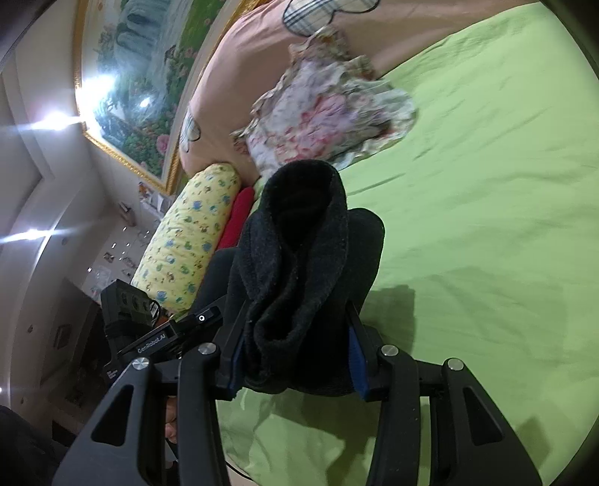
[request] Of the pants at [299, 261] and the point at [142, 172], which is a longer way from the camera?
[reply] The point at [142, 172]
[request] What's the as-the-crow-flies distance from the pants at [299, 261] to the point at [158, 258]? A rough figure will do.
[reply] Approximately 68 cm
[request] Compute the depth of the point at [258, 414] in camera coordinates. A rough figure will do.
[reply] Approximately 25 cm
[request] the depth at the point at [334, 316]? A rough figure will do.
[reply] Approximately 10 cm
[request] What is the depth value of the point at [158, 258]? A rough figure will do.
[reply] Approximately 62 cm
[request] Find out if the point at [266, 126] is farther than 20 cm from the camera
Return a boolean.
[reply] True
